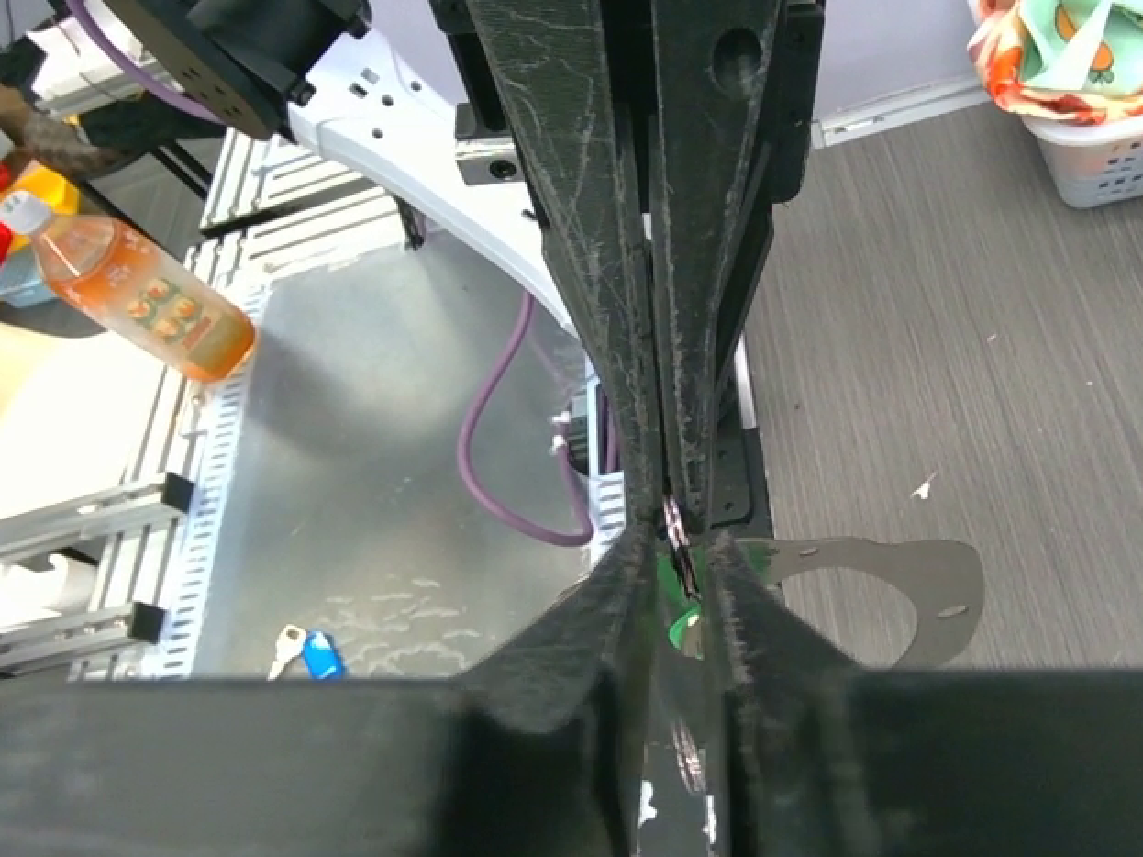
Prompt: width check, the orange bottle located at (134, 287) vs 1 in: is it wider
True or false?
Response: true

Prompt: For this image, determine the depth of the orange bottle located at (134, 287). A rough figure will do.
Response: 25 in

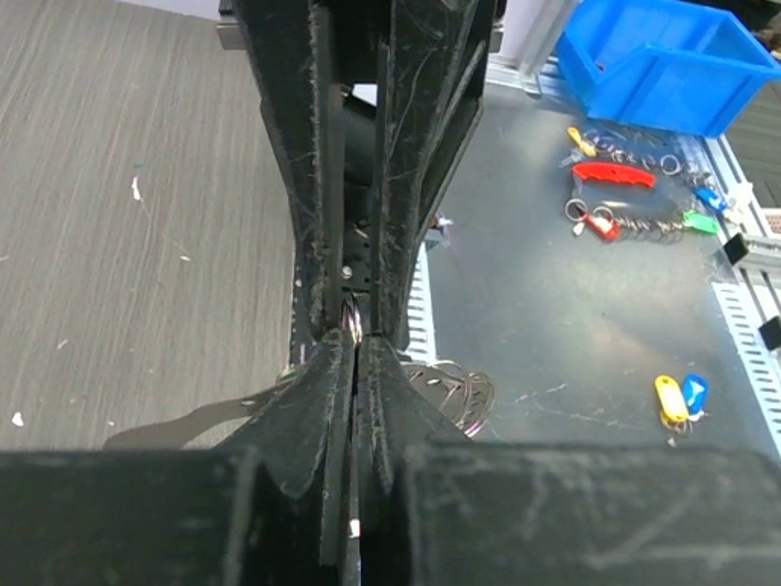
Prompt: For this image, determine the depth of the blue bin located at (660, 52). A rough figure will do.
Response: 30 in

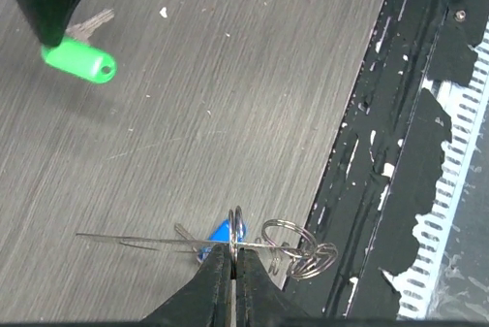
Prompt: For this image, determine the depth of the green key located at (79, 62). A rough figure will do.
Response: 11 in

